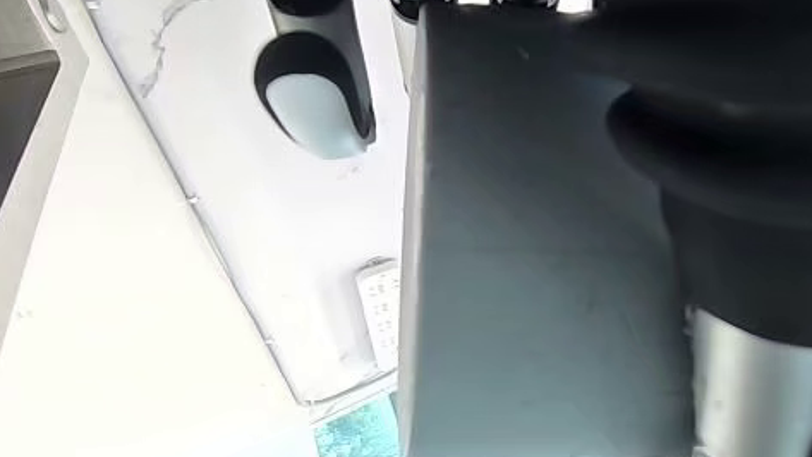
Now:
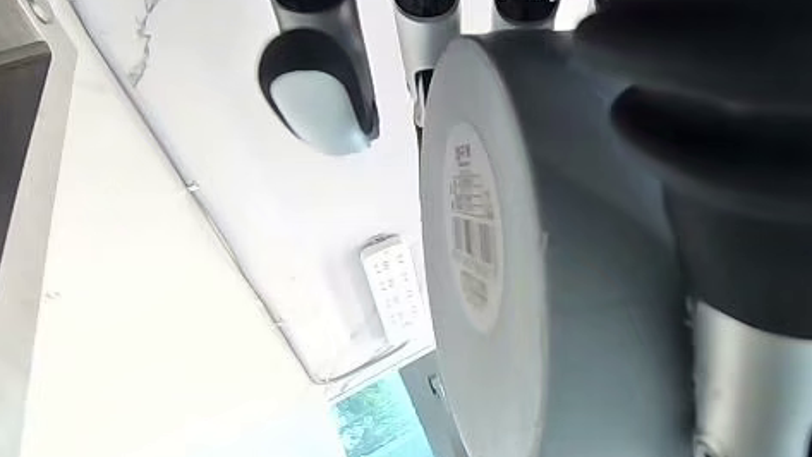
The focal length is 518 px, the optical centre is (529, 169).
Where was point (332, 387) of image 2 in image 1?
[317, 409]
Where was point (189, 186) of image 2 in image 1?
[190, 198]
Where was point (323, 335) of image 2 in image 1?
[312, 356]
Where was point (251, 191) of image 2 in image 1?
[251, 207]
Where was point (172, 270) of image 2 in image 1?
[163, 284]
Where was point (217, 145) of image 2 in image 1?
[221, 159]
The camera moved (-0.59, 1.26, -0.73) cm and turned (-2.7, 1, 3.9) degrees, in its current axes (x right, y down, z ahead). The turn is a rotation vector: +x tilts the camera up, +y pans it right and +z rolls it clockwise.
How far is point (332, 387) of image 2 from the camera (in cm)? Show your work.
Same point in image 1: (317, 409)
Lens distortion: small
With the camera's turn undone = (317, 409) rotated by (2.7, -1, -3.9) degrees = (327, 395)
Shift in y = 395 - 387 = 8 px, too small to triangulate
Depth by eye ≈ 87.7 cm
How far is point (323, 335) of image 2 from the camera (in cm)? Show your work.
Same point in image 1: (312, 356)
Lens distortion: small
With the camera's turn undone = (312, 356) rotated by (2.7, -1, -3.9) degrees = (317, 344)
Shift in y = 344 - 335 = 9 px, too small to triangulate
Depth by eye ≈ 82.3 cm
